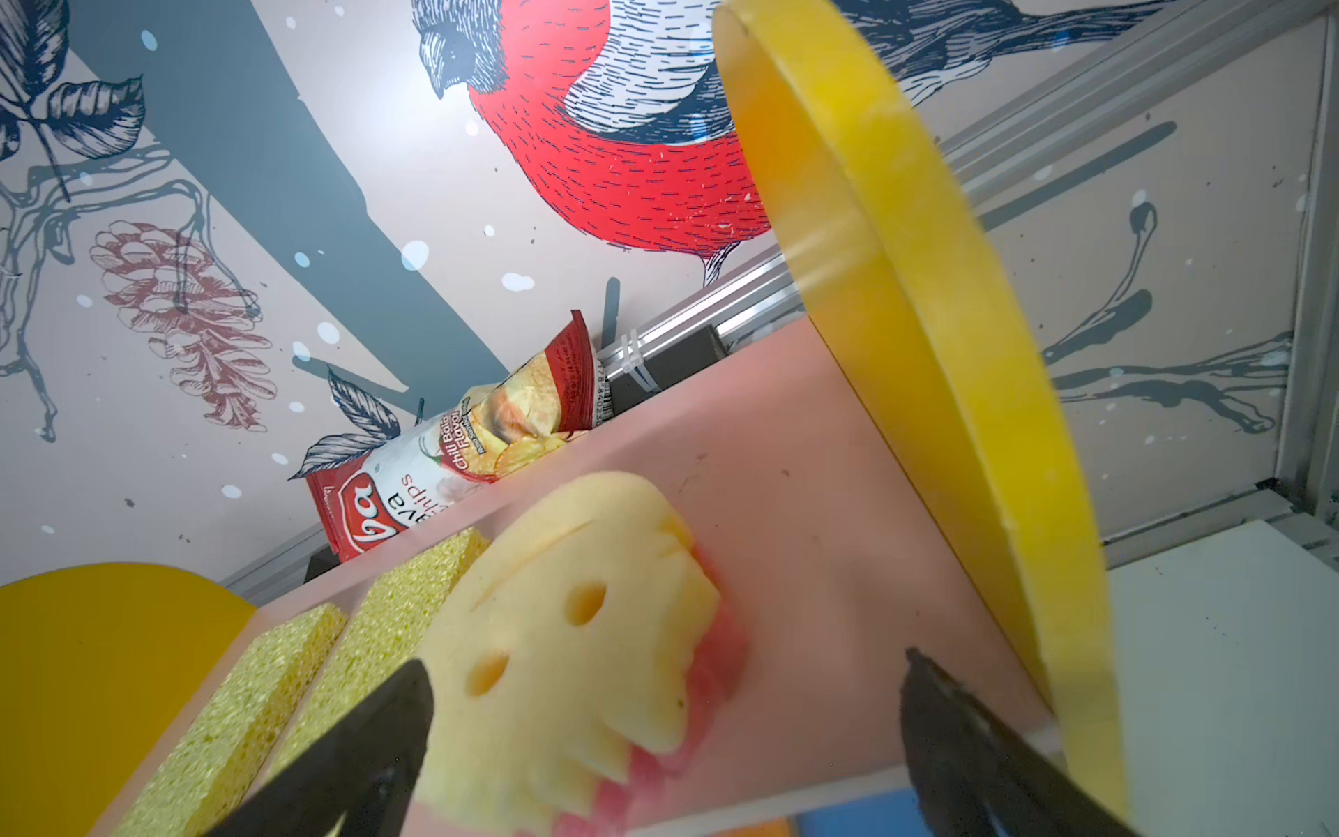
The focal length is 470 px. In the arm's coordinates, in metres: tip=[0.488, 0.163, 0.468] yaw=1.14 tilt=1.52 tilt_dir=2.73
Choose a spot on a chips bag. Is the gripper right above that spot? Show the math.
Chips bag: pixel (518, 420)
Spot straight below the gripper: (757, 788)
Error right in the image ≈ -0.107 m
Error up in the image ≈ 0.196 m
Image right, in the arm's axes = (cos(yaw), sin(yaw)) = (cos(1.14), sin(1.14)) = (0.418, 0.909)
Image up, in the arm's axes = (-sin(yaw), cos(yaw)) = (-0.909, 0.418)
Move = error right × image right + error up × image up = -0.107 × (0.418, 0.909) + 0.196 × (-0.909, 0.418) = (-0.223, -0.015) m
Target = tip + move = (0.488, 0.163) + (-0.223, -0.015) = (0.265, 0.148) m
Distance to move = √((-0.223)² + (-0.015)²) = 0.224 m
Lined up (within 0.02 m)? 0.224 ≥ 0.02, so no
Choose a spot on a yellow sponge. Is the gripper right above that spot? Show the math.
Yellow sponge: pixel (202, 780)
Spot straight below the gripper: (757, 788)
Error right in the image ≈ -0.269 m
Error up in the image ≈ 0.058 m
Image right, in the arm's axes = (cos(yaw), sin(yaw)) = (cos(1.14), sin(1.14)) = (0.418, 0.909)
Image up, in the arm's axes = (-sin(yaw), cos(yaw)) = (-0.909, 0.418)
Move = error right × image right + error up × image up = -0.269 × (0.418, 0.909) + 0.058 × (-0.909, 0.418) = (-0.165, -0.220) m
Target = tip + move = (0.488, 0.163) + (-0.165, -0.220) = (0.323, -0.057) m
Distance to move = √((-0.165)² + (-0.220)²) = 0.275 m
Lined up (within 0.02 m)? 0.275 ≥ 0.02, so no
